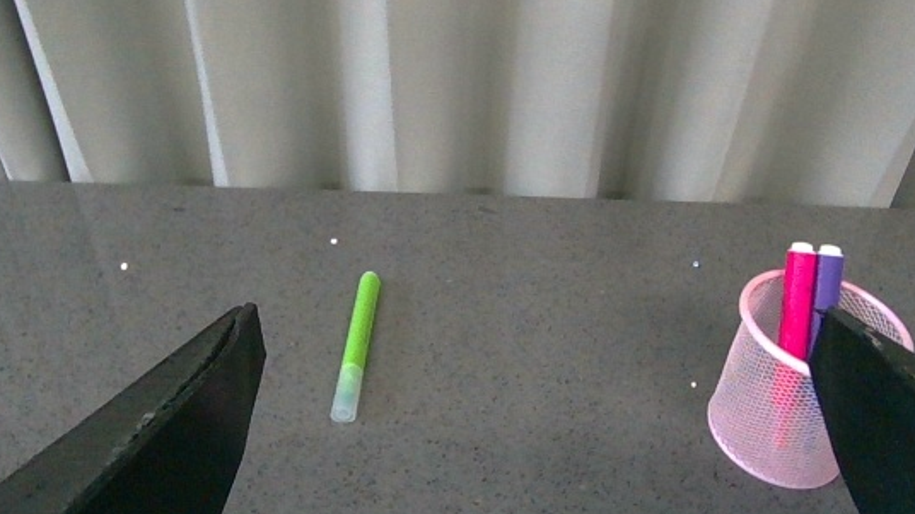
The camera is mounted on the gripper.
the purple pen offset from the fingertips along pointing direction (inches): 7.9
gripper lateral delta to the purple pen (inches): right by 6.9
